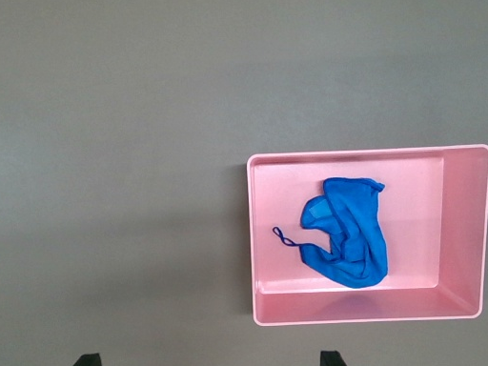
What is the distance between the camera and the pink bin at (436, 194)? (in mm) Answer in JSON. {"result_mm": 583}
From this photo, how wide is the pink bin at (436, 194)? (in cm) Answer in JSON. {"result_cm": 33.4}
